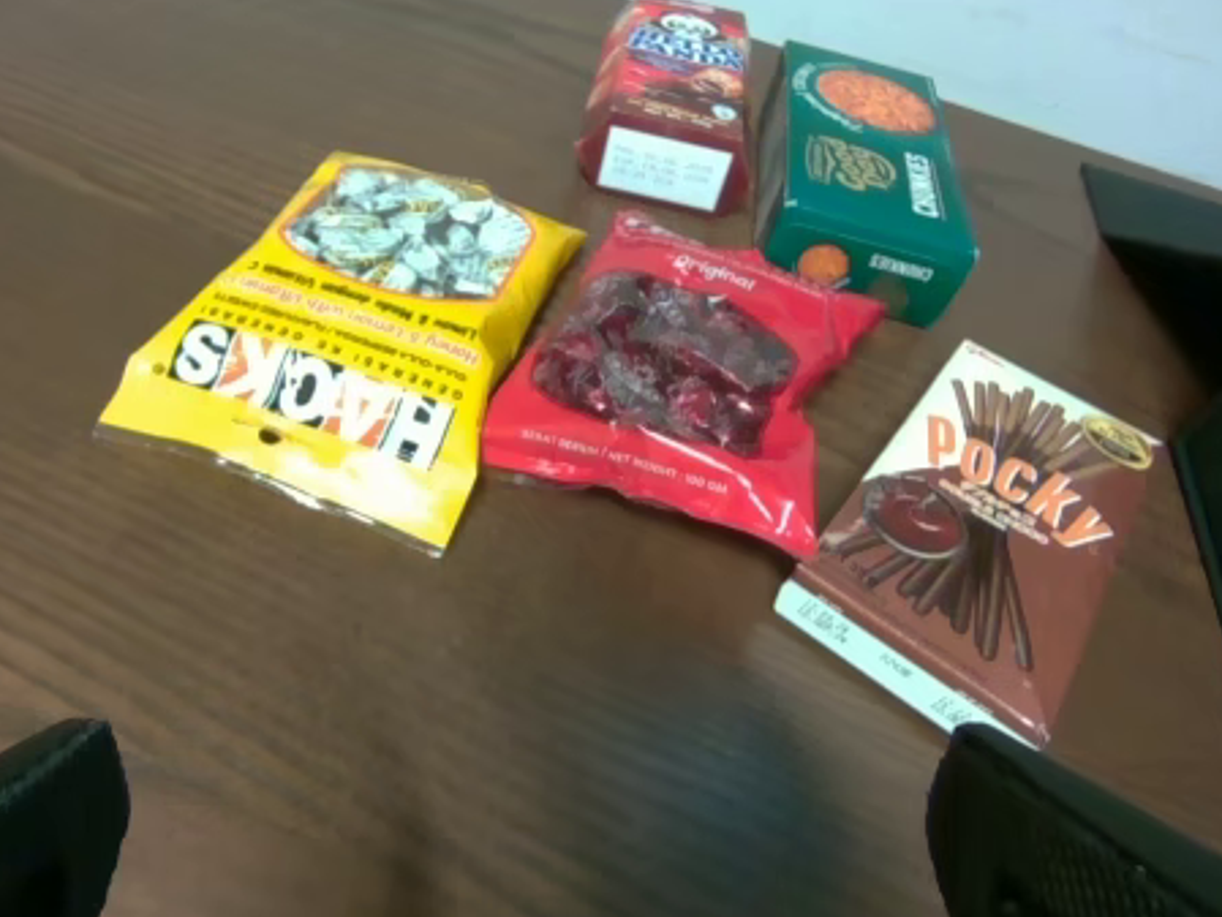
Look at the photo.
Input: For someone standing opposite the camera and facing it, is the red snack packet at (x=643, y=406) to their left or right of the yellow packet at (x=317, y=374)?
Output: left
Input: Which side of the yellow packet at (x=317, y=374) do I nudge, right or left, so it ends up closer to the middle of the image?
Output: left
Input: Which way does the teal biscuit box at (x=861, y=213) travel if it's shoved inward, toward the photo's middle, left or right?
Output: left
